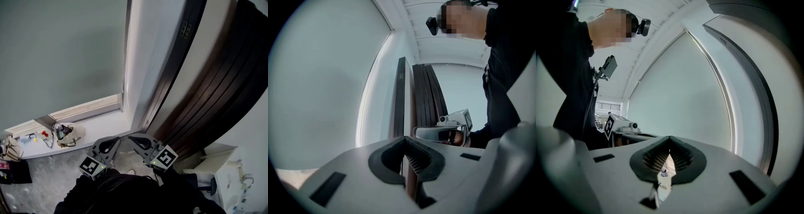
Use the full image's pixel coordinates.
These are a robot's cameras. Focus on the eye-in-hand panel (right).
- Please tell me whether the blind near <678, 92> or the spot at <707, 122> is farther from the camera.
- The blind near <678, 92>.
- the spot at <633, 68> vs the spot at <668, 100>, which is further away
- The spot at <633, 68>.
- Estimate how far the blind near <678, 92> lies from the spot at <637, 93> in the physical scene.
- 157.5 centimetres.
- Depth estimate for the spot at <690, 52>, please.
- 58.7 centimetres.
